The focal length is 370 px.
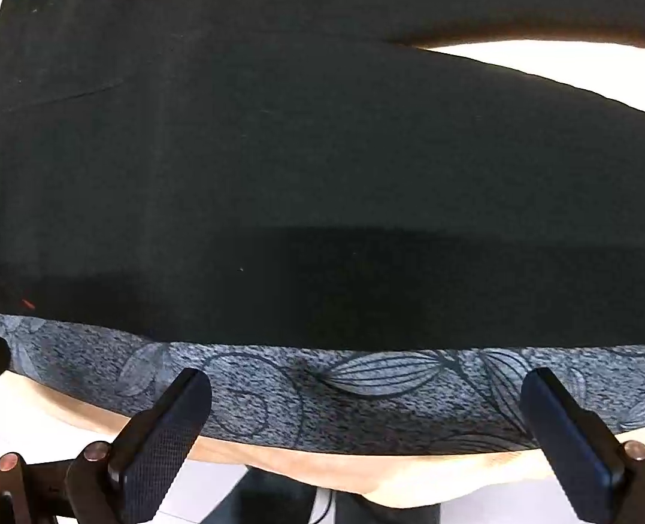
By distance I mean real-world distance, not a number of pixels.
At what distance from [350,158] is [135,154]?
0.113m

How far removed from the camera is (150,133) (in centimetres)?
16.9

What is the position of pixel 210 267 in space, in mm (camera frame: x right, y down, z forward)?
(-51, 2, 161)

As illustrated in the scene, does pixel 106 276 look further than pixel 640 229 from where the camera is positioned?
Yes

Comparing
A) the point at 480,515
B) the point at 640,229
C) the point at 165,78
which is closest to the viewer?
the point at 640,229

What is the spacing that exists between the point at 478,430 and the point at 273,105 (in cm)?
17.7

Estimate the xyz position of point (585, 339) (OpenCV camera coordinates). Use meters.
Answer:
(0.114, 0.035, 0.129)

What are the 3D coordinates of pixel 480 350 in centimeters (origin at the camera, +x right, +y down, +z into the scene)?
(6.5, 3.7, 14.0)

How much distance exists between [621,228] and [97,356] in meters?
0.277

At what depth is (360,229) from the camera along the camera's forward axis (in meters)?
0.148

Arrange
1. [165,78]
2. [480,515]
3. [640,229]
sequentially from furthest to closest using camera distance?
[480,515]
[165,78]
[640,229]

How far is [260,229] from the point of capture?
0.156 metres

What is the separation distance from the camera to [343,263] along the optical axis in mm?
149

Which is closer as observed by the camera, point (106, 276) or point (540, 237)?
point (540, 237)

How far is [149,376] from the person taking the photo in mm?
173

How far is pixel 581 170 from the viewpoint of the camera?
129 millimetres

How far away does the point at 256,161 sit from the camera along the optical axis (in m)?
0.157

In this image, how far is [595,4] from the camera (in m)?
0.130

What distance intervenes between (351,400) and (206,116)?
14.9 cm

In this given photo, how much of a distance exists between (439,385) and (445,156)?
0.098 m

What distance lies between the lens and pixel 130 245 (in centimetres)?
16.9

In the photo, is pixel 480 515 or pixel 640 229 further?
pixel 480 515

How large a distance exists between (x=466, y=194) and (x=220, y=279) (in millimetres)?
112
